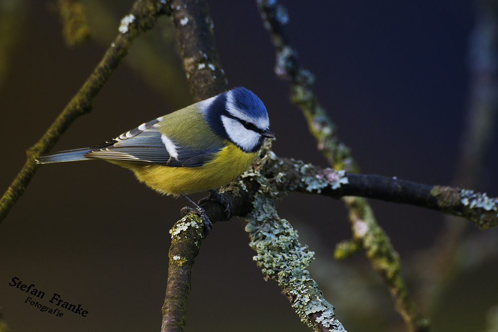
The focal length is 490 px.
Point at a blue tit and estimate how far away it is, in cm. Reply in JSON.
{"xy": [187, 145], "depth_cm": 23.1}
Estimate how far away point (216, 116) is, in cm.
23.4
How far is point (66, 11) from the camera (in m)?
0.25
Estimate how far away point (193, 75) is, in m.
0.23
